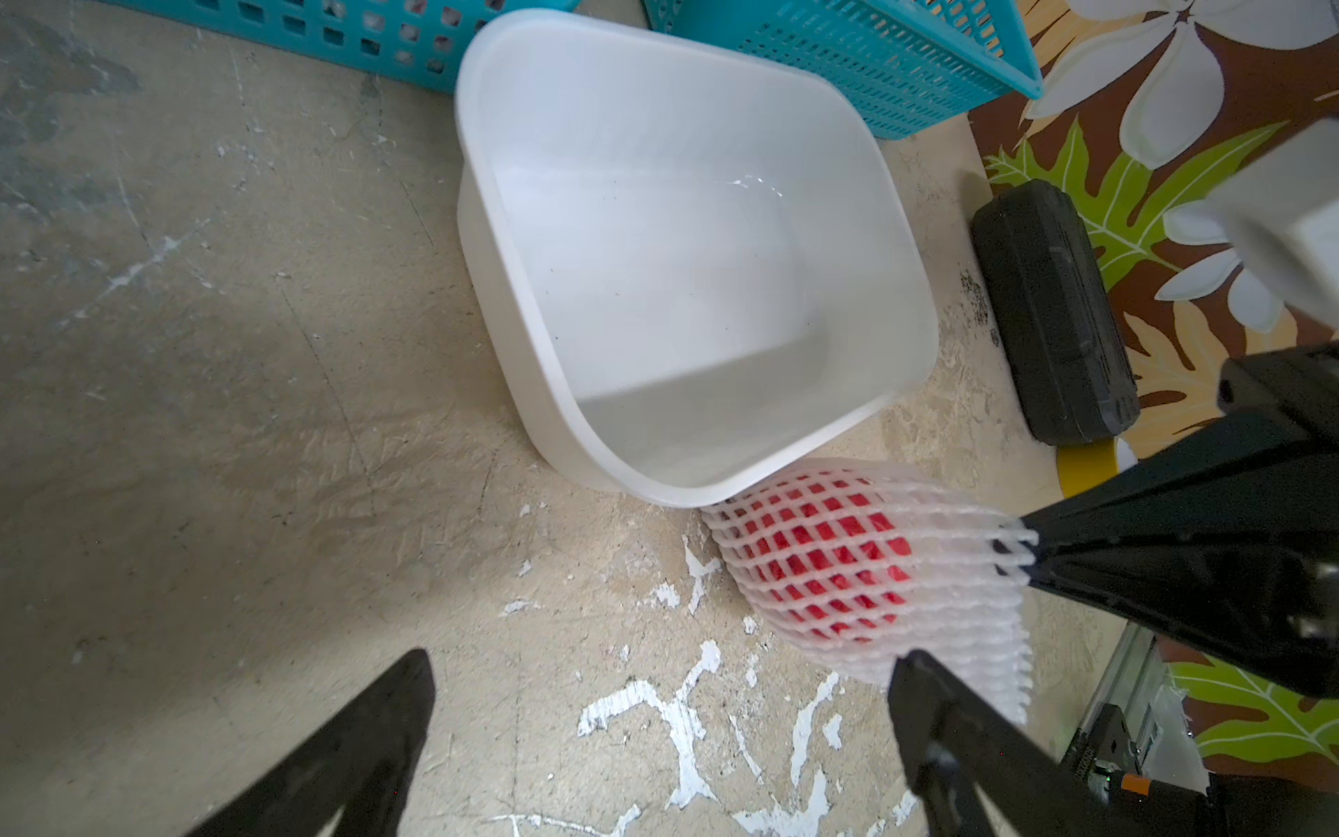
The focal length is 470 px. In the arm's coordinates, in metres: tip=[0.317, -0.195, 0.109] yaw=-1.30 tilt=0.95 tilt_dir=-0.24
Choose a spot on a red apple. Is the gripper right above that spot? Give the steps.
Red apple: pixel (817, 558)
Spot straight below the gripper: (519, 635)
Gap right in the picture ≈ 0.093 m
Gap up in the picture ≈ 0.024 m
Picture right, in the arm's axes = (cos(yaw), sin(yaw)) = (cos(-1.30), sin(-1.30)) = (0.267, -0.964)
Picture up, in the arm's axes = (-sin(yaw), cos(yaw)) = (0.964, 0.267)
Move = gap right × picture right + gap up × picture up = 0.093 × (0.267, -0.964) + 0.024 × (0.964, 0.267) = (0.048, -0.083) m
Goal = tip + move = (0.317, -0.195) + (0.048, -0.083) = (0.365, -0.278) m
Length of the move = √(0.048² + (-0.083)²) = 0.096 m
Lined up (within 0.02 m)? 0.096 ≥ 0.02, so no
